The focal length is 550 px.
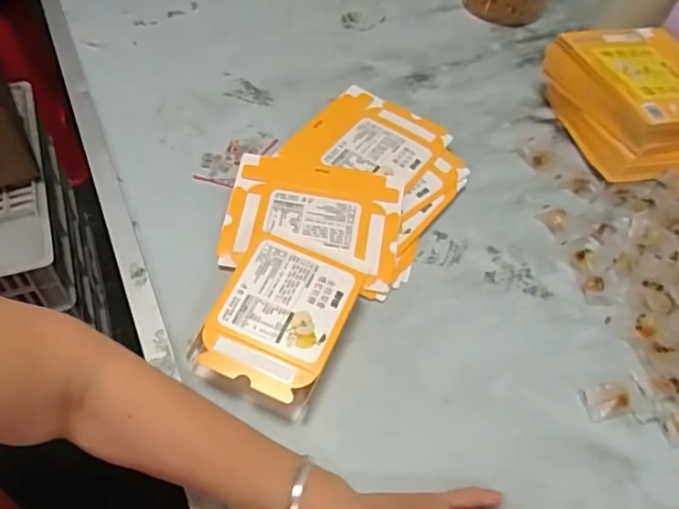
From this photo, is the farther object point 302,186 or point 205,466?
point 302,186

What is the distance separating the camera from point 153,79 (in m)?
0.705

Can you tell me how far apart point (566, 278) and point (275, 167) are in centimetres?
30.9

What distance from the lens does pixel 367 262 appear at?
0.529 m

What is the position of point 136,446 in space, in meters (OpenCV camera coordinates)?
(-0.128, 0.121, 0.321)

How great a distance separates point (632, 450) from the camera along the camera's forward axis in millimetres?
458

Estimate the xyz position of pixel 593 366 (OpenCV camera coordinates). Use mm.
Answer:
(220, 101, 500)

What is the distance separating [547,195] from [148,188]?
43.2 centimetres

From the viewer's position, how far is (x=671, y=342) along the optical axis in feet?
1.650

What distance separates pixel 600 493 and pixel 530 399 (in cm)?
8.7

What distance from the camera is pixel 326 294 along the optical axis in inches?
18.35

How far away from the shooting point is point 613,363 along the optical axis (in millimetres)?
503

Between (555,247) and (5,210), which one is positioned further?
(5,210)

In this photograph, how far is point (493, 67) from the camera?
770 mm

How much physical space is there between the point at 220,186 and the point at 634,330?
421mm

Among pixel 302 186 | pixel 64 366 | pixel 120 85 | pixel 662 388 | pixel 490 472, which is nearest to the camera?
pixel 64 366

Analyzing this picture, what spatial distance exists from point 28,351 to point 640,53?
695mm

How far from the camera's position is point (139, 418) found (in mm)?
318

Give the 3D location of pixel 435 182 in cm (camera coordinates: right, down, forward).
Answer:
(9.8, -7.3, 60.7)

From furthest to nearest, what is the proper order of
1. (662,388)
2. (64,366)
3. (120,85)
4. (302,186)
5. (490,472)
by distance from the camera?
(120,85), (302,186), (662,388), (490,472), (64,366)

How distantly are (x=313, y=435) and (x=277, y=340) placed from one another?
0.083m

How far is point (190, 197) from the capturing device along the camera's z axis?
0.578 meters

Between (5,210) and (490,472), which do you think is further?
(5,210)
